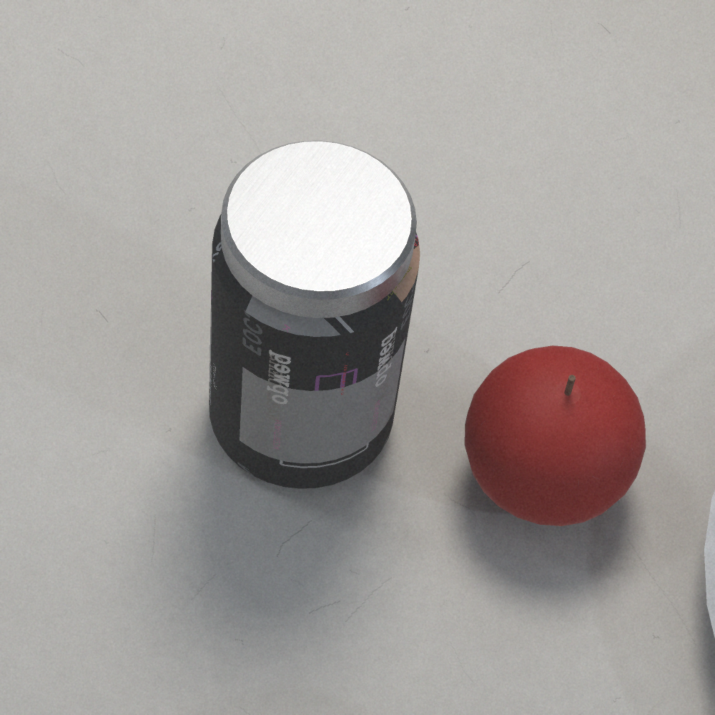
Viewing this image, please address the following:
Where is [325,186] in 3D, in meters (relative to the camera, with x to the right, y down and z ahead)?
(-0.011, -0.057, 0.704)

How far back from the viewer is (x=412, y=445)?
80.5 centimetres

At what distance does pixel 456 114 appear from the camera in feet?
2.93

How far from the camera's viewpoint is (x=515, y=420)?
2.457 ft

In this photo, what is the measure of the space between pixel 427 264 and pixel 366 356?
0.14 m

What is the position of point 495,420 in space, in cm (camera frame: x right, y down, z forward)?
(4.9, 2.2, 75.4)

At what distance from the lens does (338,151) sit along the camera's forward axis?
0.71m

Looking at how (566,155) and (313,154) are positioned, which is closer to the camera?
(313,154)

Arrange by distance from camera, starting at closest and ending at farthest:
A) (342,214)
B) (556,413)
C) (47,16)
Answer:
(342,214) < (556,413) < (47,16)

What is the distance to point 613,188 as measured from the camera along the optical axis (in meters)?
0.88

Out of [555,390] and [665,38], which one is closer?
[555,390]

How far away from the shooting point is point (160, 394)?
2.656ft

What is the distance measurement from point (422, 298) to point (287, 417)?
0.395ft

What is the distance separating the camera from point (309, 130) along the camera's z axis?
883mm

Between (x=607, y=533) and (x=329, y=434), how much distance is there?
0.12 meters

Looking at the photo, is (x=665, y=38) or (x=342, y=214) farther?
(x=665, y=38)

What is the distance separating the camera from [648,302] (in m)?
0.85

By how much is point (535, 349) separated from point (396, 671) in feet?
0.42

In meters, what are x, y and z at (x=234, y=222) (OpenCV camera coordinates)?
(-0.041, -0.045, 0.694)

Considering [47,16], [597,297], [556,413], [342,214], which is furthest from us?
[47,16]

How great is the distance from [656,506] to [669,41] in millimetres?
233

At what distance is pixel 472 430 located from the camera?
0.76m

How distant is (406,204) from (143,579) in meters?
0.17
